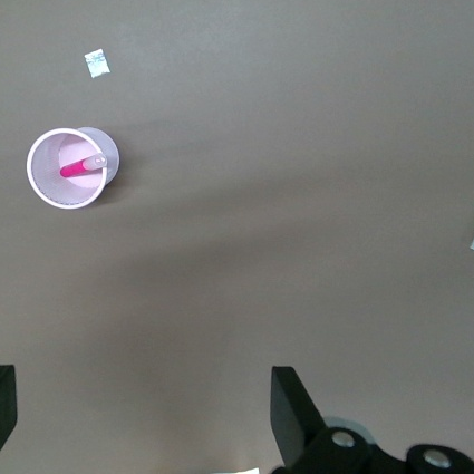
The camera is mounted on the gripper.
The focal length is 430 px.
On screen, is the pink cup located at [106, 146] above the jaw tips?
Yes.
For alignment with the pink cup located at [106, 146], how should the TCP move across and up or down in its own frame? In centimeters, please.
It's 6.9 cm to the left and 10.8 cm up in the gripper's frame.
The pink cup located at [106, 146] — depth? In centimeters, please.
51.5 cm or so.
